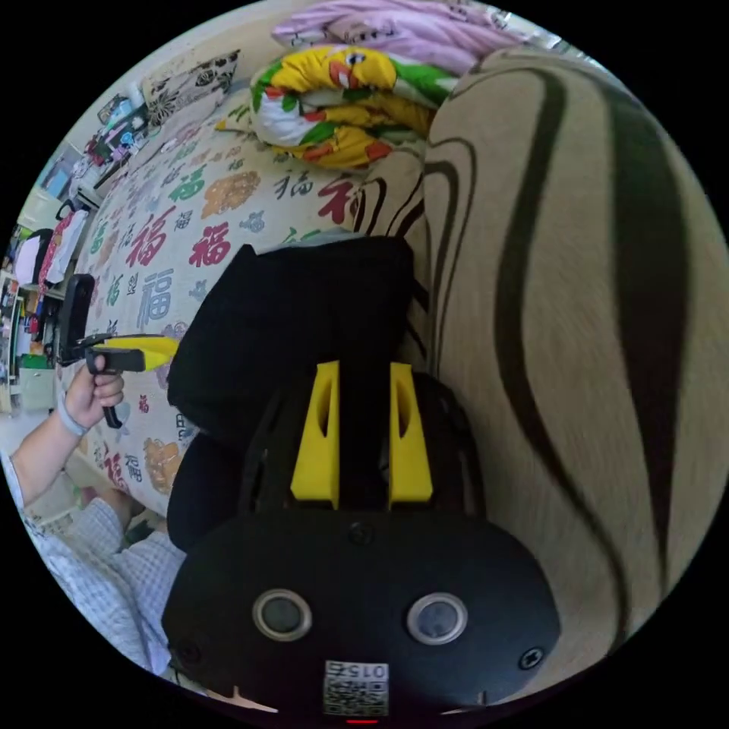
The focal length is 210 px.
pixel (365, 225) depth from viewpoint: 29.0 centimeters
